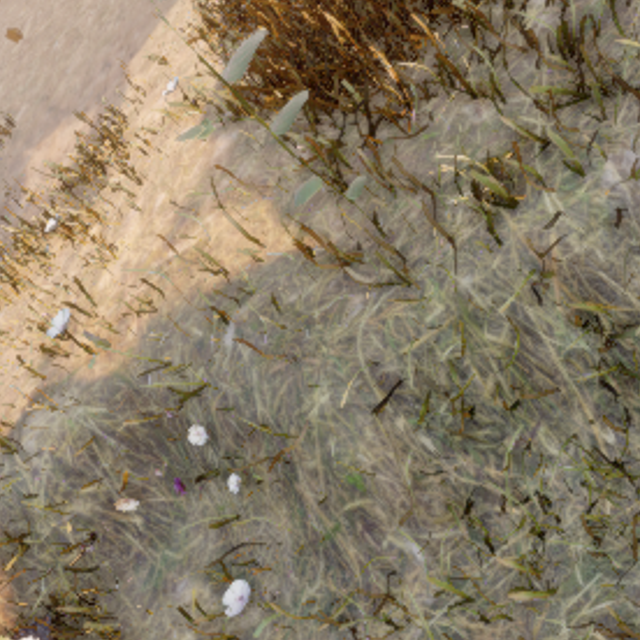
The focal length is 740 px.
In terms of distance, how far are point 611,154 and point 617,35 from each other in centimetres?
87

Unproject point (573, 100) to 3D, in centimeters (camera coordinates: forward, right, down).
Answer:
(366, 128, -108)

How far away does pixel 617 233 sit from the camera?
3.33 m

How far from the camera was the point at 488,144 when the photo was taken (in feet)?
13.4

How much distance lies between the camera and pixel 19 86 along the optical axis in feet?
47.6

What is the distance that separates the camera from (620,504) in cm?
352

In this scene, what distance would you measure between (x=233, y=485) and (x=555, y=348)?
7.08 ft

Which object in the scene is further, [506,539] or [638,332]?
[506,539]

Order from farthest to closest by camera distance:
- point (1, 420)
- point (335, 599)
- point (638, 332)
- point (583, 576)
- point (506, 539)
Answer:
point (1, 420), point (335, 599), point (506, 539), point (583, 576), point (638, 332)

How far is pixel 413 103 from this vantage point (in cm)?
483

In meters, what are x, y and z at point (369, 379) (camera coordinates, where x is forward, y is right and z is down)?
(3.83, 0.27, 0.32)

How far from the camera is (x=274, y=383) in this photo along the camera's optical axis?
4.26 metres

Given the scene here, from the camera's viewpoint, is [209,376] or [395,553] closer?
[395,553]

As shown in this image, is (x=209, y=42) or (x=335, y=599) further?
(x=209, y=42)

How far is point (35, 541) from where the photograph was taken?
19.5 ft

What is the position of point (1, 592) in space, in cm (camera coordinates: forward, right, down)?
(646, -256, 228)

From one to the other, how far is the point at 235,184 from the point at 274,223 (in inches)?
35.6

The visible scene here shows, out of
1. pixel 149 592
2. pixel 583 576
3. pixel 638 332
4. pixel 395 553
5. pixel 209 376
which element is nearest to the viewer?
pixel 638 332

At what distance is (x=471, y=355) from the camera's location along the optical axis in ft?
12.0

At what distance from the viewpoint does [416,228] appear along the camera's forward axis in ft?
13.4

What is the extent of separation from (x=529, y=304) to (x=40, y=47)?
13501 millimetres

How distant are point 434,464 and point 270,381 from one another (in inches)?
41.7

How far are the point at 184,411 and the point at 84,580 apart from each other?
6.60ft
